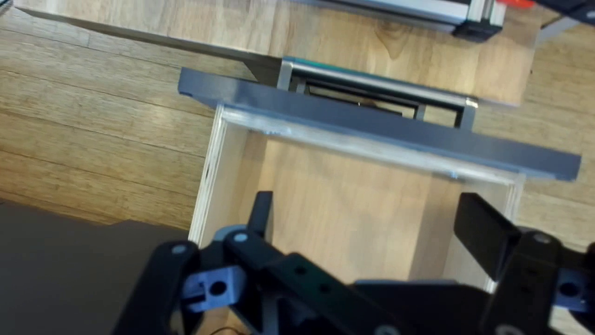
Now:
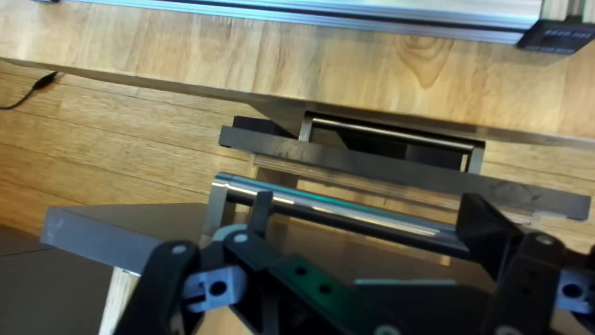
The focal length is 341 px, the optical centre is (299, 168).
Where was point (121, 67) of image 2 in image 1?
[154, 27]
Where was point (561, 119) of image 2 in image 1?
[474, 85]
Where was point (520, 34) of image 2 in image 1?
[454, 27]
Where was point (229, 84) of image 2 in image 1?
[250, 48]
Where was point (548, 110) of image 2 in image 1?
[467, 78]
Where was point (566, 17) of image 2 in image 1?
[481, 20]
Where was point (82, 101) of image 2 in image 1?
[22, 49]
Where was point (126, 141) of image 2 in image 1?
[78, 94]
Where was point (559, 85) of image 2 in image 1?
[474, 62]
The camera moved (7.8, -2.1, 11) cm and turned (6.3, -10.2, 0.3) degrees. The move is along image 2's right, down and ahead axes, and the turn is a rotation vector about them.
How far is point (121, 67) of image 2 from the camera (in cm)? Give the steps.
Same point in image 1: (154, 27)
Lens distortion: small
Without the rotation = (154, 27) rotated by (-6.3, 10.2, -0.3) degrees = (225, 76)
Parallax in x = 225 - 121 = 104 px
Pixels from centre = 225 - 299 = -74 px
Depth = (focal length · move right - pixels from centre · move ahead) / parallax = (341 · 7.8 - (-74) · 11) / 104 = (2659.8 - (-814)) / 104 = 3473.8 / 104 = 33.4 cm
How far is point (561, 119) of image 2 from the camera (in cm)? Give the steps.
Same point in image 1: (474, 85)
Lens distortion: small
Without the rotation = (474, 85) rotated by (-6.3, 10.2, -0.3) degrees = (554, 115)
Parallax in x = 554 - 561 = -7 px, too small to triangulate
Estimated depth ≈ 24.7 cm
